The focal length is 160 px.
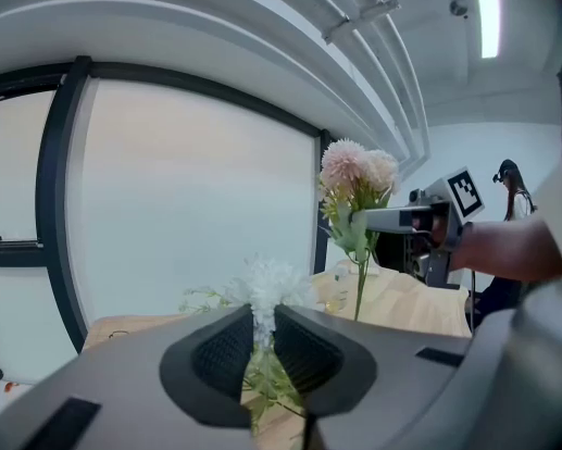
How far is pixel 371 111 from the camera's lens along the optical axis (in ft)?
4.067

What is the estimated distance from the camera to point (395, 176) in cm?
17.2

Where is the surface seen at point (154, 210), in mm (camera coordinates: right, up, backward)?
(-590, 70, -637)

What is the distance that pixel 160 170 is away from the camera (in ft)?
2.072

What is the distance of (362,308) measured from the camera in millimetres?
538

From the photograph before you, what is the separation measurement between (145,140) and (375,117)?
6.046 ft

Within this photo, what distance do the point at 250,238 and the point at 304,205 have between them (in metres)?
0.549

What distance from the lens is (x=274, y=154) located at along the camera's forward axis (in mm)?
1074

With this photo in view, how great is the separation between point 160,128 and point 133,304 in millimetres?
899

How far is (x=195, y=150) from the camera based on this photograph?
0.731m

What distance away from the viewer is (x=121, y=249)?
1.781ft

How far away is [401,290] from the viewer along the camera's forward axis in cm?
64.9

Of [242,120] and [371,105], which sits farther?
[371,105]

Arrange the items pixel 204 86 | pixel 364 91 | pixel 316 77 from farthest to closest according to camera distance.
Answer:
pixel 364 91, pixel 316 77, pixel 204 86

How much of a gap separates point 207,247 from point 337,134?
1.412 metres

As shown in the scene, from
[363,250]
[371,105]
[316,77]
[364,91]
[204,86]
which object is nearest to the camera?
[363,250]

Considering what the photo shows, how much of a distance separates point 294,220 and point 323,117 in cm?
81.1

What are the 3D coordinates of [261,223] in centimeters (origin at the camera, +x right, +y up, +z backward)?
(-12.6, 1.0, -105.6)

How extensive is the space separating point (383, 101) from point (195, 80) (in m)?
1.376

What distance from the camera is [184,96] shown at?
63.9 cm

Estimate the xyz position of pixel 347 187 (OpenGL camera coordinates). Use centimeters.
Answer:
(8.4, 4.7, -20.1)

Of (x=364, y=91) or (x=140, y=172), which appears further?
(x=364, y=91)

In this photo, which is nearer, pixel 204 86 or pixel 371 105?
pixel 204 86
